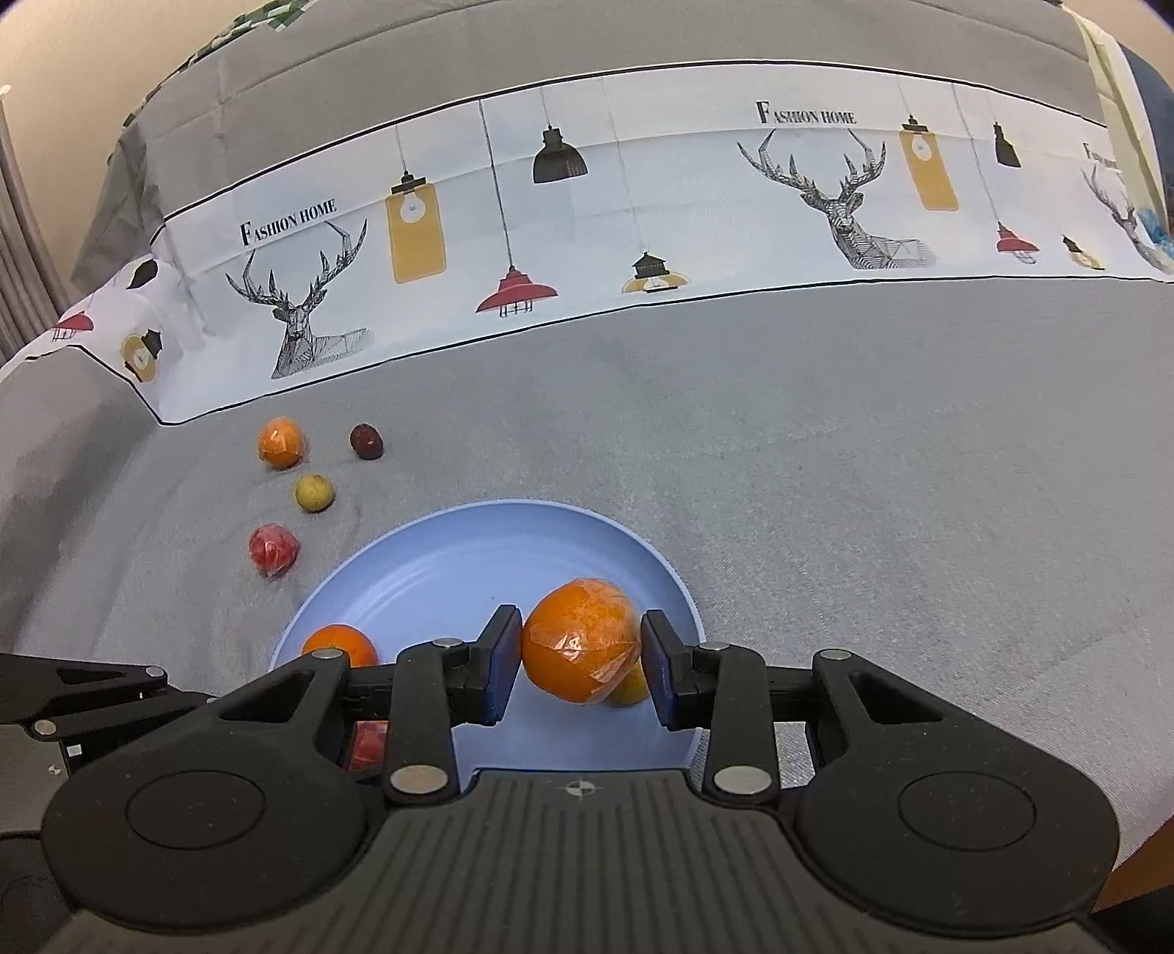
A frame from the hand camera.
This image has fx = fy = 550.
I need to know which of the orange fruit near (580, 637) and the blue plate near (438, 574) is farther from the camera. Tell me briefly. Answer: The blue plate is further.
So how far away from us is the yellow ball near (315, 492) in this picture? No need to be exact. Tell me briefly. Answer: Looks like 0.34 m.
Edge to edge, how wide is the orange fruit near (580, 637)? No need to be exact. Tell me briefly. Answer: Around 0.03 m across.
